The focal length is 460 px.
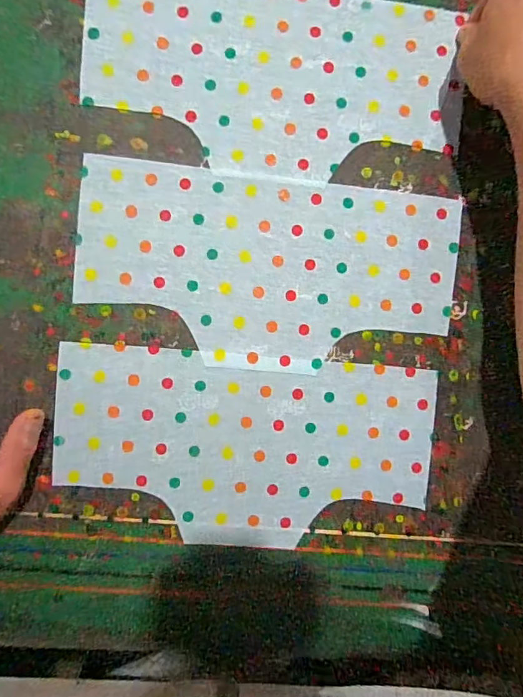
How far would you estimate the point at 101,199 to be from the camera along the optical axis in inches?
15.23

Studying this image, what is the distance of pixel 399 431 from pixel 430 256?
15.8 cm

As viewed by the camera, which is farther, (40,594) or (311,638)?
(311,638)

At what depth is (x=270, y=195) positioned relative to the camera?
0.398m

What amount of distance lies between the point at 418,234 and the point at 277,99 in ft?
0.553

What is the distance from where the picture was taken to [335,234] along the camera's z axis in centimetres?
40.5

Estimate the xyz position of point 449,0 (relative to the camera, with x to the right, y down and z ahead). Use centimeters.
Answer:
(16.7, -30.9, 41.3)

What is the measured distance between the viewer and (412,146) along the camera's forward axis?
0.410 meters

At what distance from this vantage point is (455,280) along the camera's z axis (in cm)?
41.6

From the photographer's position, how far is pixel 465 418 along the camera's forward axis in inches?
16.47

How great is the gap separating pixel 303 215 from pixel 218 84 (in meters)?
0.132

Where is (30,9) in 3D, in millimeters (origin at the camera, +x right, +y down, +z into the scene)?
(-190, -278, 381)

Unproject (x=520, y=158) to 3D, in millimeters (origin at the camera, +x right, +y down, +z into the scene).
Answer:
(186, -136, 334)

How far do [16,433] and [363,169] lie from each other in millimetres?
358

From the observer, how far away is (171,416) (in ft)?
1.306

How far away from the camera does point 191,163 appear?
1.294ft

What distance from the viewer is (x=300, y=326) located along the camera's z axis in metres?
0.404

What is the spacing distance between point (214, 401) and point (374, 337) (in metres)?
0.151

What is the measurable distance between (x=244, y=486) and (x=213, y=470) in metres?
0.031
